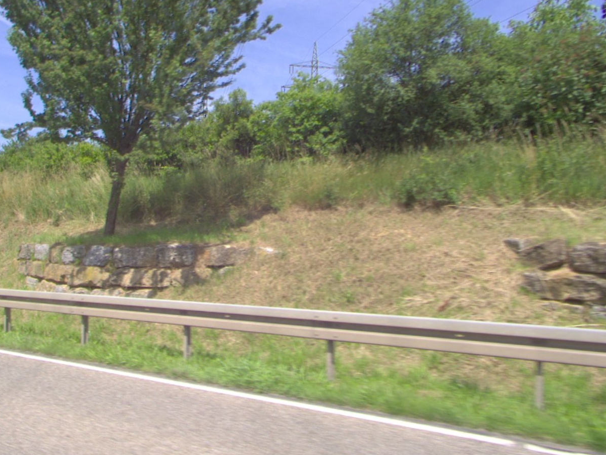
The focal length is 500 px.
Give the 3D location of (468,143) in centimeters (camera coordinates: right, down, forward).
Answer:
(350, -173, 1129)

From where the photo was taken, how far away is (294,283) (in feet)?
29.4

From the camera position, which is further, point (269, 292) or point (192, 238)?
point (192, 238)

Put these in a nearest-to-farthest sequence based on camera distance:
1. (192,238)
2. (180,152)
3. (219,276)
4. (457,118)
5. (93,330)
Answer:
(93,330) < (219,276) < (192,238) < (457,118) < (180,152)

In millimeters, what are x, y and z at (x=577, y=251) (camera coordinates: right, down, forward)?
(3484, 302, 6908)

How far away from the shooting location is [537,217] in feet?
29.5

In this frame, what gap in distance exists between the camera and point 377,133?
12529 millimetres

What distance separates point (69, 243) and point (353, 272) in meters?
6.38

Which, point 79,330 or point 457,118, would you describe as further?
point 457,118

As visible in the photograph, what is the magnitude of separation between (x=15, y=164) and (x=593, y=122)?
65.0ft

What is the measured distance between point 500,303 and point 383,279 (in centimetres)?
183

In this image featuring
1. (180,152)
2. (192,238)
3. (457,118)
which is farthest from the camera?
(180,152)

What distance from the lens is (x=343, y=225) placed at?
10.2m

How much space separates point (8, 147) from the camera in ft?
69.3

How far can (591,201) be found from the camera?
8.97m

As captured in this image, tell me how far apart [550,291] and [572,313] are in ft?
1.23

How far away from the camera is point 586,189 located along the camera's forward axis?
899 cm

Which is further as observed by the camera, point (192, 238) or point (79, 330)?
point (192, 238)

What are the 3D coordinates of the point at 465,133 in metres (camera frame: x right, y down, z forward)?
(3.90, -2.21, 12.82)

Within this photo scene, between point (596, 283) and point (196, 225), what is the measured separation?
309 inches

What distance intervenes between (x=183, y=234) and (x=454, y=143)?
21.2 feet

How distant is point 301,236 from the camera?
10161mm

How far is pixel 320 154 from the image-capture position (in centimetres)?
1394
